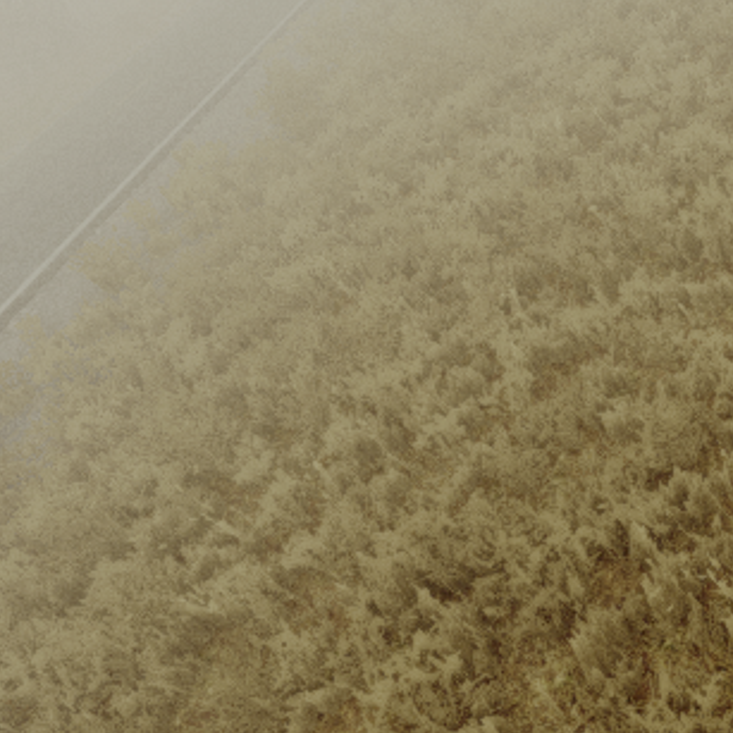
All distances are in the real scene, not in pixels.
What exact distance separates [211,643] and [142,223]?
7.32 meters

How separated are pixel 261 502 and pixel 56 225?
952 cm

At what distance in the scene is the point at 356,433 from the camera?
6154 millimetres

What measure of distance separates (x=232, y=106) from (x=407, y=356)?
391 inches

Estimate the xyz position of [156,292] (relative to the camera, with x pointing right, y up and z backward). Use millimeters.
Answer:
(-2557, 1001, -10334)

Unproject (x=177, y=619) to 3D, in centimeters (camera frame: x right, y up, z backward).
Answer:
(-121, -169, -576)

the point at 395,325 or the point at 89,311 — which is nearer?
the point at 395,325

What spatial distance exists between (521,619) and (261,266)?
531cm

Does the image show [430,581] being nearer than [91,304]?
Yes

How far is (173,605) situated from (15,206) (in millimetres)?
12340

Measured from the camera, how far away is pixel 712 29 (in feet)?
24.7

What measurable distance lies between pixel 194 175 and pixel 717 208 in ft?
24.4

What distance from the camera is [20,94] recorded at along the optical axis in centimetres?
2554

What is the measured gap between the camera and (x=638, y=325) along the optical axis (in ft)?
16.6

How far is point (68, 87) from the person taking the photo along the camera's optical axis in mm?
23998

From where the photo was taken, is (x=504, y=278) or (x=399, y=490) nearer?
(x=399, y=490)

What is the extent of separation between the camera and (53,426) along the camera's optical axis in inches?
349

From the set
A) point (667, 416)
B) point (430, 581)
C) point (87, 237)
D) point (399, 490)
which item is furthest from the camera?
point (87, 237)

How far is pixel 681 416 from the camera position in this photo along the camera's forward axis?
169 inches

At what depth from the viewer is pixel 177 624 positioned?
578 cm

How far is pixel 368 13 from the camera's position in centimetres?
1416

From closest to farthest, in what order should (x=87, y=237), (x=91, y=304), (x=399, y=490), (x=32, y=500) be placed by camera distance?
(x=399, y=490)
(x=32, y=500)
(x=91, y=304)
(x=87, y=237)

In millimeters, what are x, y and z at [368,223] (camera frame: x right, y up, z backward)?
(70, 1491, -7838)
